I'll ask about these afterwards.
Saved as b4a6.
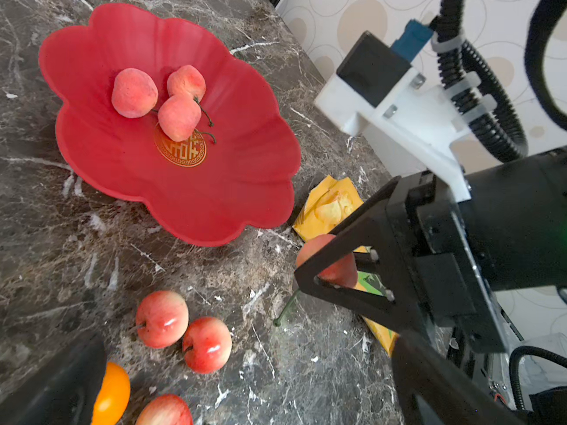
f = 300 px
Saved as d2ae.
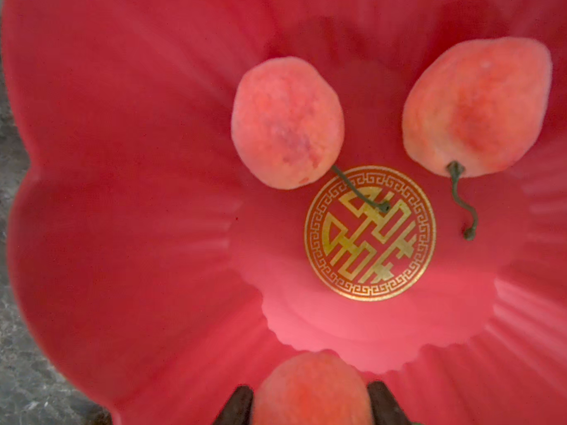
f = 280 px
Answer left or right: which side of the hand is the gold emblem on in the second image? Right
